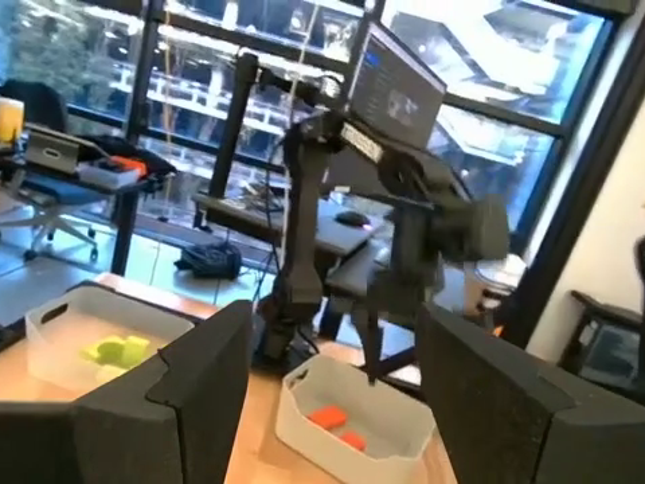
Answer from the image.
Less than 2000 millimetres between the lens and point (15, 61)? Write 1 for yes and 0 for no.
0
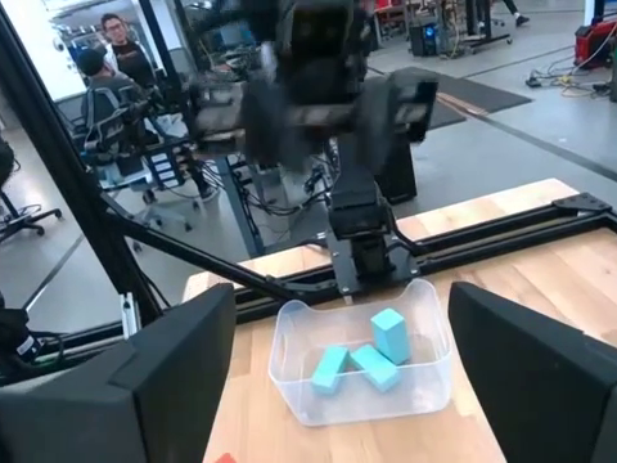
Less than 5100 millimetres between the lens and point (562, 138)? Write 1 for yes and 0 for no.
1
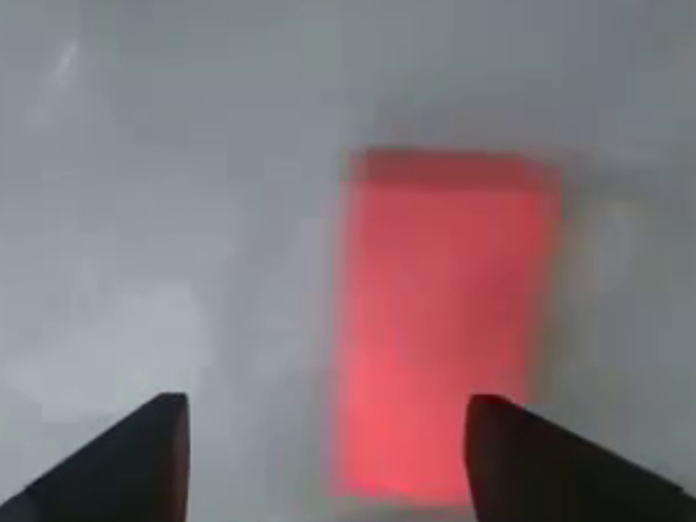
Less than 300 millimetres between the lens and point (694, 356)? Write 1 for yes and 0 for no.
1
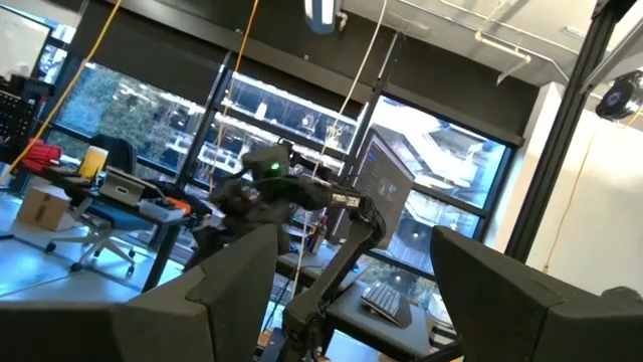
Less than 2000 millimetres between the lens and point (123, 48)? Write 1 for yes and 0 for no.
0
